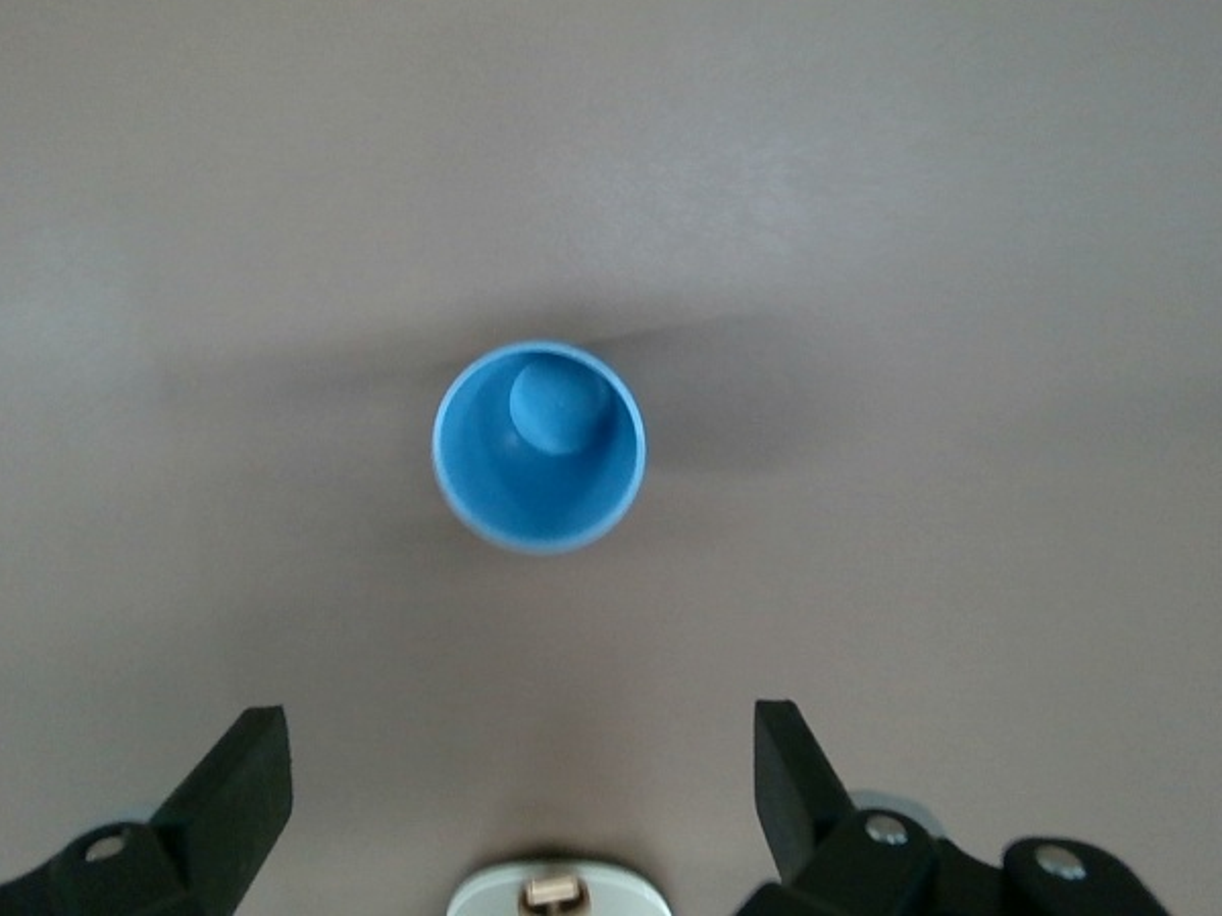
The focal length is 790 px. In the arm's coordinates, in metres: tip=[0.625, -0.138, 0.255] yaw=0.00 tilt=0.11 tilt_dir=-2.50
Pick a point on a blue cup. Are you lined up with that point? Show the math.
Blue cup: at (539, 437)
Where the gripper would land: (587, 471)
Error right in the picture ≈ -0.028 m
Error up in the picture ≈ 0.009 m
Picture right, in the arm's axes = (cos(yaw), sin(yaw)) = (cos(0.00), sin(0.00)) = (1.000, 0.000)
Picture up, in the arm's axes = (-sin(yaw), cos(yaw)) = (0.000, 1.000)
Move = error right × picture right + error up × picture up = -0.028 × (1.000, 0.000) + 0.009 × (0.000, 1.000) = (-0.028, 0.009) m
Target = tip + move = (0.625, -0.138) + (-0.028, 0.009) = (0.597, -0.129) m
Distance to move = √((-0.028)² + 0.009²) = 0.029 m
Lined up (within 0.02 m)? 0.029 ≥ 0.02, so no
